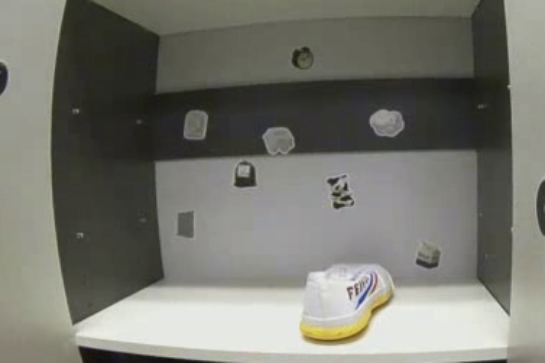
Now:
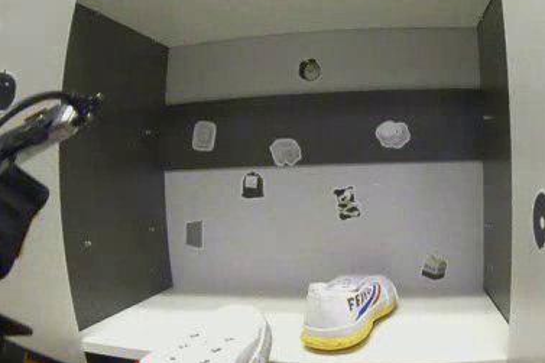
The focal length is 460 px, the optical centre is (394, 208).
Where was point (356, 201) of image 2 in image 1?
[349, 190]
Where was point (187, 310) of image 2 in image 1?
[179, 301]
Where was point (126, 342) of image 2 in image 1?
[119, 335]
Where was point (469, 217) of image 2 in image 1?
[463, 206]
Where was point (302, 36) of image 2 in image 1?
[295, 25]
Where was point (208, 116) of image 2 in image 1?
[200, 105]
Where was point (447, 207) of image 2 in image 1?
[441, 196]
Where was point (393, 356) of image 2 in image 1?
[392, 345]
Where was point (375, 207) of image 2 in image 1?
[368, 196]
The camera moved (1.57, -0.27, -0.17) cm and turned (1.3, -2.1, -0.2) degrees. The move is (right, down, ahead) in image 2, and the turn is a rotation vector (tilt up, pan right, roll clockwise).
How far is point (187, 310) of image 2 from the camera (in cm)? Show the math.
Match in image 1: (179, 301)
Lens distortion: too large to triangulate
Depth ≈ 57.2 cm
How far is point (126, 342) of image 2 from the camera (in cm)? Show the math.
Match in image 1: (119, 335)
Lens distortion: too large to triangulate
Depth ≈ 43.5 cm
